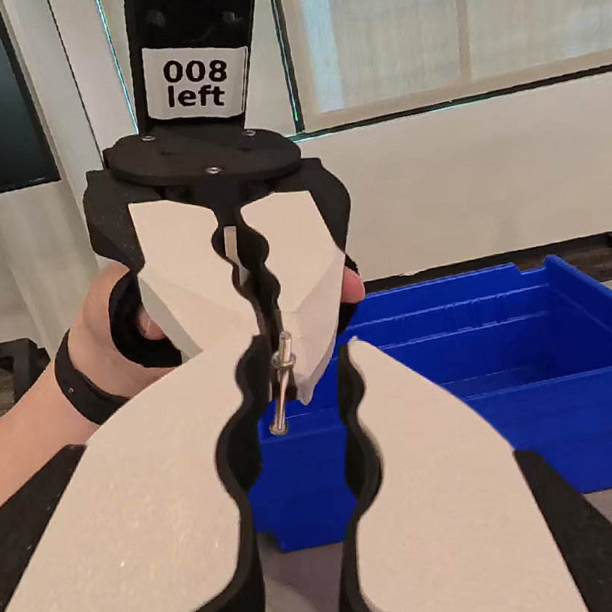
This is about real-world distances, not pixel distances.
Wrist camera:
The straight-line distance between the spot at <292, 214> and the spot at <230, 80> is 7.2 centimetres.
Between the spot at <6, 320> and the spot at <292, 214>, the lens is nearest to the spot at <292, 214>.
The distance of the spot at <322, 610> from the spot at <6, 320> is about 296.3 centimetres.
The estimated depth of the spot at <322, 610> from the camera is 35.1 centimetres.
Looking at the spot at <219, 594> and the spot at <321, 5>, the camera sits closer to the spot at <219, 594>.
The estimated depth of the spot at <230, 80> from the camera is 24.9 centimetres.
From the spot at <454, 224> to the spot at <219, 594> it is 300.3 centimetres.
